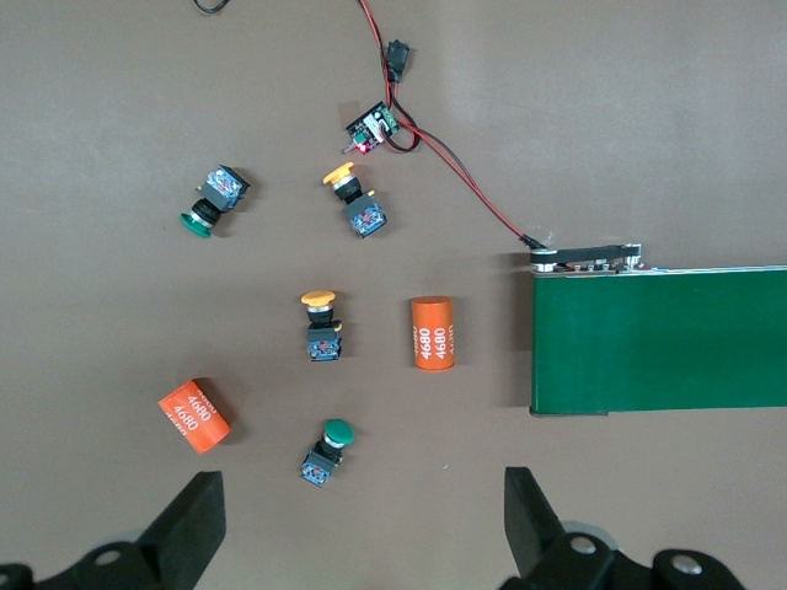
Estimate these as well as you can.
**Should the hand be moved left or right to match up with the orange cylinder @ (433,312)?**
Right

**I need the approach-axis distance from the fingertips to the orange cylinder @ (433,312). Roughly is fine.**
14 inches

